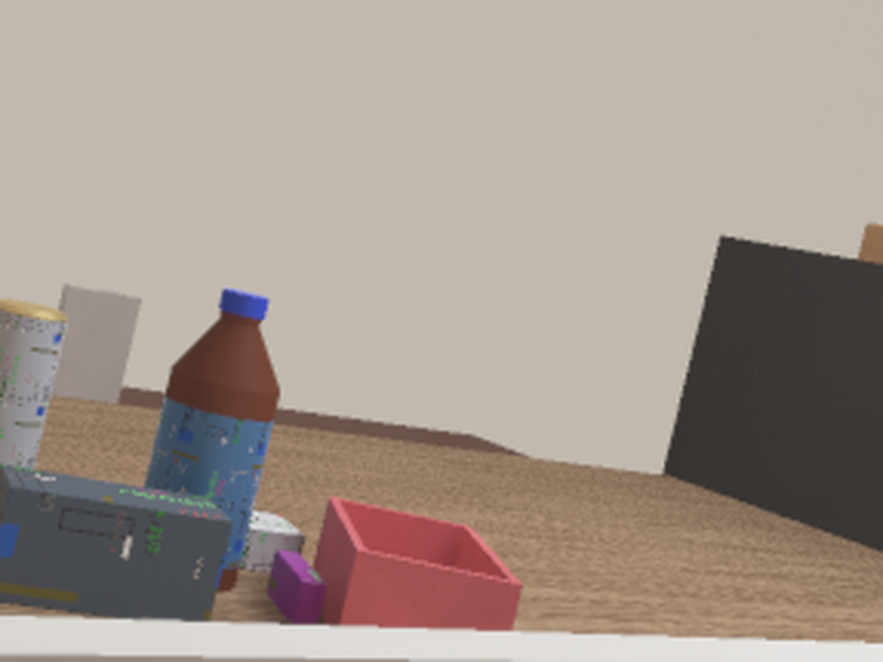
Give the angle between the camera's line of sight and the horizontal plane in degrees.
3
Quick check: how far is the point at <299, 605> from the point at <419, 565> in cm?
8
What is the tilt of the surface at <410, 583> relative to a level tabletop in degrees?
90
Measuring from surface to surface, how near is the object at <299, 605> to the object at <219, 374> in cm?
2
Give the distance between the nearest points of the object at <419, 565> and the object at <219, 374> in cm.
5
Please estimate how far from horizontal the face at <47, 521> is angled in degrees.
90
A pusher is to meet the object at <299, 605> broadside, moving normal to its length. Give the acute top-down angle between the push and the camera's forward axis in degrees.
69
